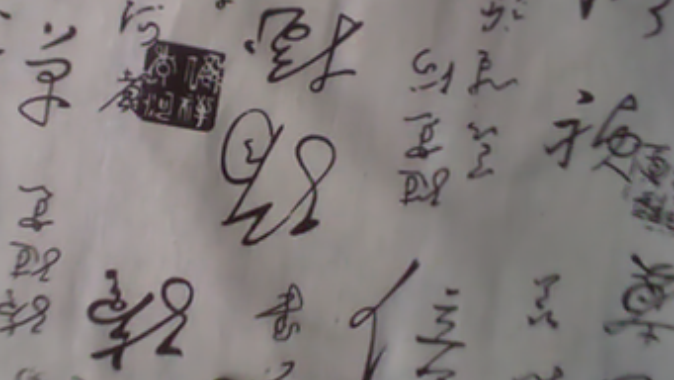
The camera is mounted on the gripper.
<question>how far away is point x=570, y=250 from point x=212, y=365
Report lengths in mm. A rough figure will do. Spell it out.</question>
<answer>one hundred forty-three millimetres</answer>
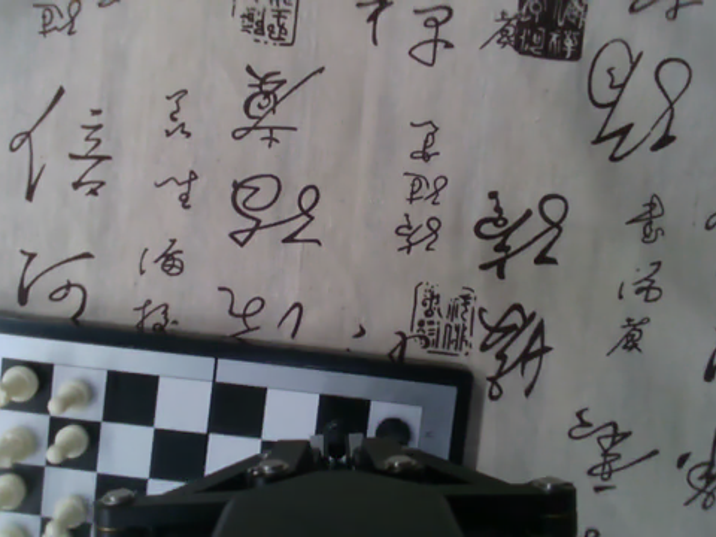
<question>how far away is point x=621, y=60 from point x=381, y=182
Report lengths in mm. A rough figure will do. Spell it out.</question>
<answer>one hundred fifteen millimetres</answer>
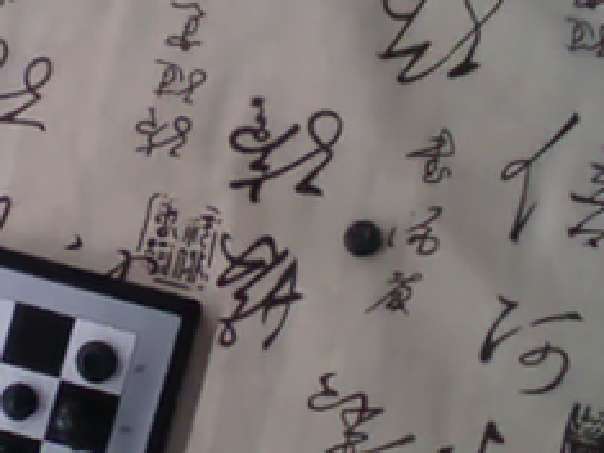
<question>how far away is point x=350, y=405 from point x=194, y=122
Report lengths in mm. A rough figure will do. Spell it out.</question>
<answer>one hundred twelve millimetres</answer>
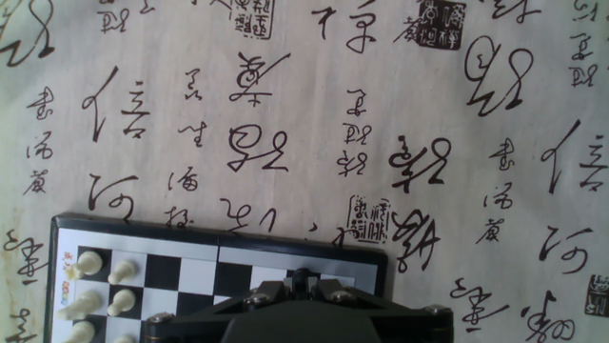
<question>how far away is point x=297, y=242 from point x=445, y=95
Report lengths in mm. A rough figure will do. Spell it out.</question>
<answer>one hundred thirty-seven millimetres</answer>
